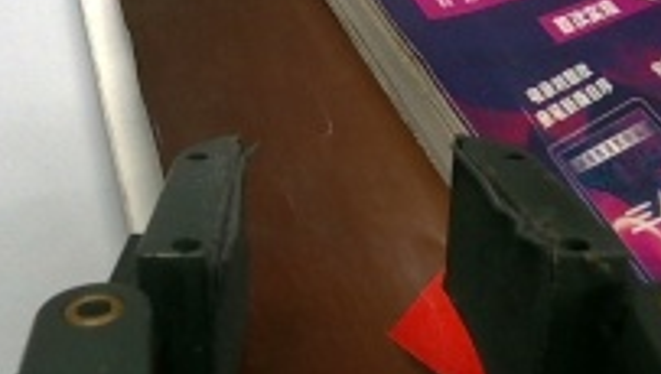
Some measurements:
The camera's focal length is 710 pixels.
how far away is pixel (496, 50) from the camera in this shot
18.7 cm
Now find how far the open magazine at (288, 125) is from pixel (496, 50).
6.3 cm
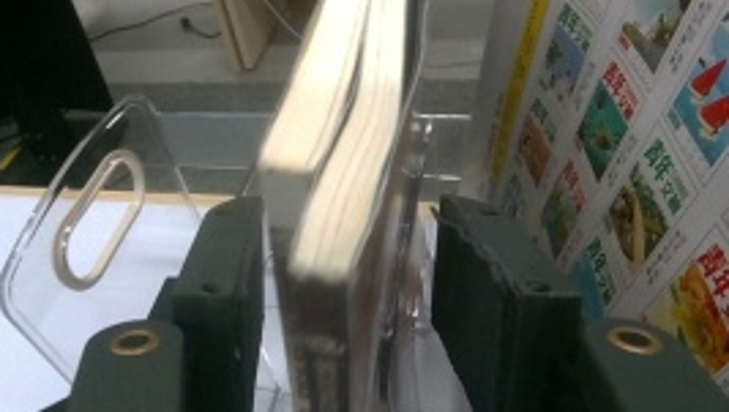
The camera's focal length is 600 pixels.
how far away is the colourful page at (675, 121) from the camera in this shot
14.1 cm
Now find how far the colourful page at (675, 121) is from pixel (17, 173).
167.8 cm
